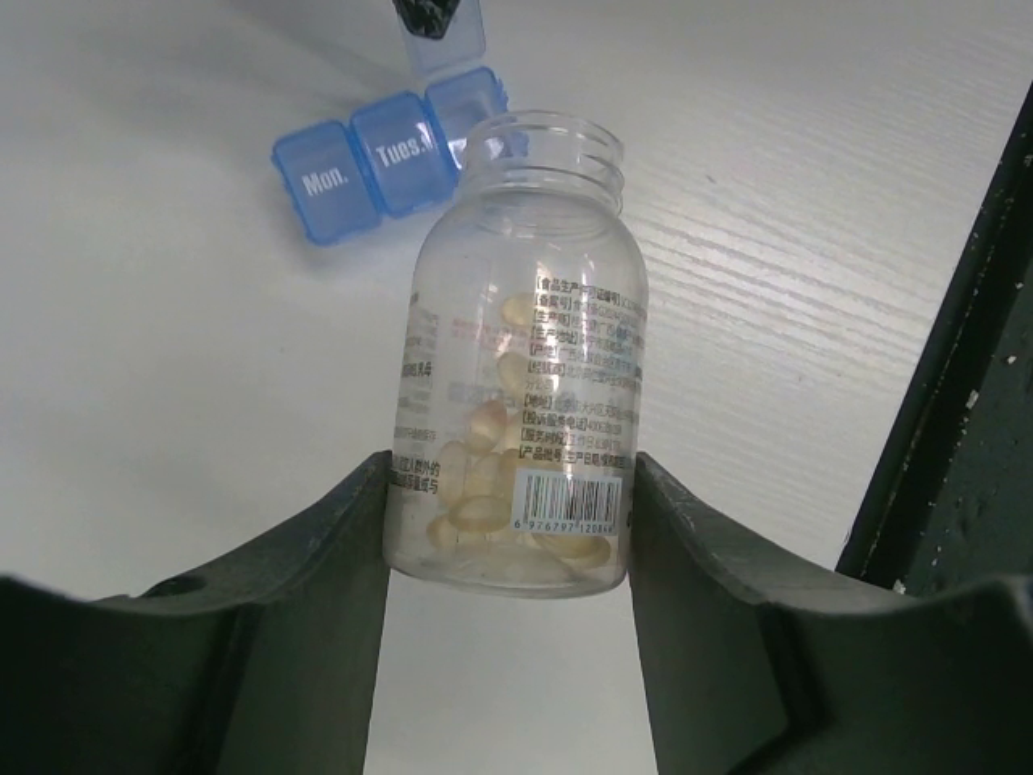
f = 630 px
How long is the bottle at 522,362 physically, in inches? Round it. Leave out the unit. Answer: 4
how wide would u say the bottle at 522,362 is
In inches, please. Round it. Leave out the unit. Answer: 2
Give me the range from the camera to the bottle at 522,362. In inches, please. Round it. Leave out the unit. Answer: 5
